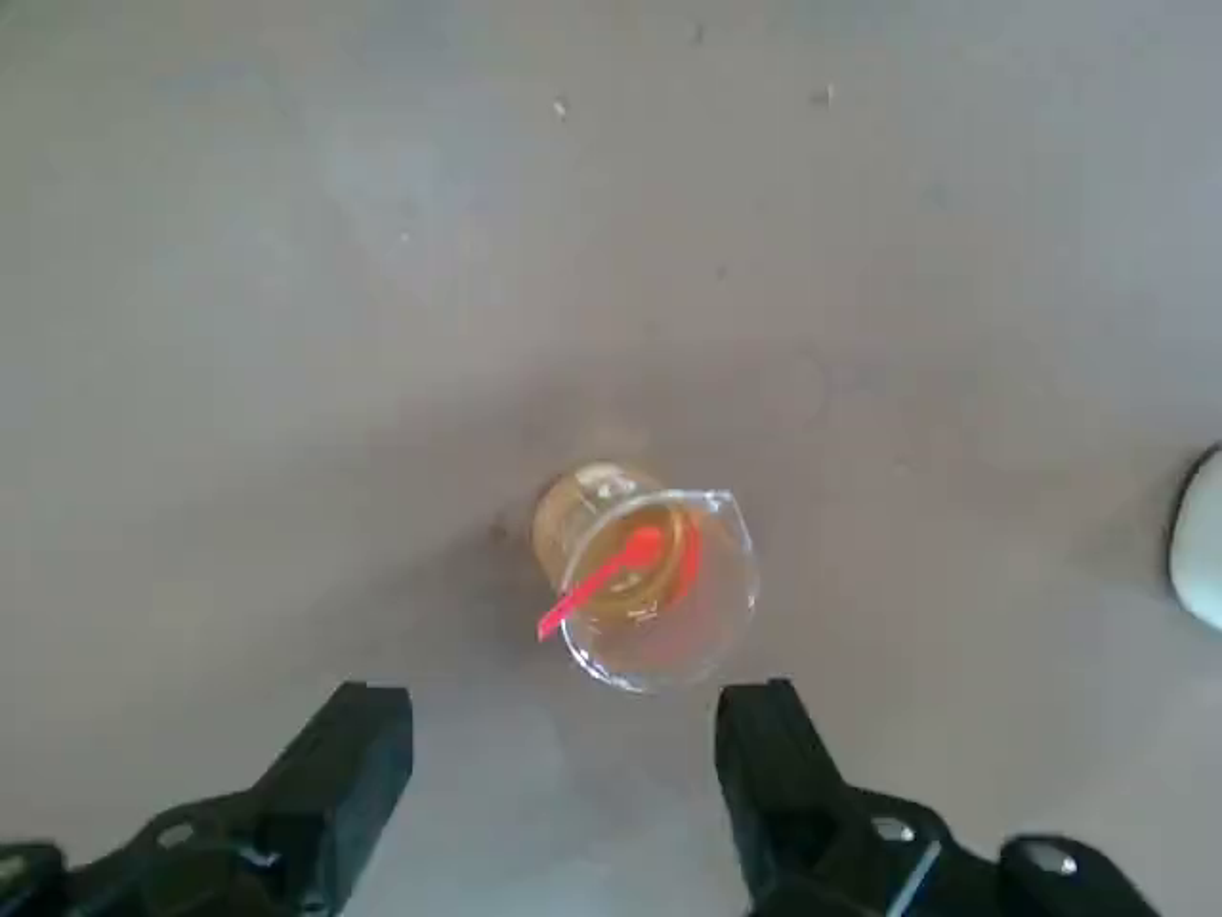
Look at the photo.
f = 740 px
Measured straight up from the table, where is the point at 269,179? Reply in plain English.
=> Its height is 0 mm.
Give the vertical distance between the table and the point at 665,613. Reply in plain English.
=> Its height is 45 mm.
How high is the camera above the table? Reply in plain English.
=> It's 342 mm up.
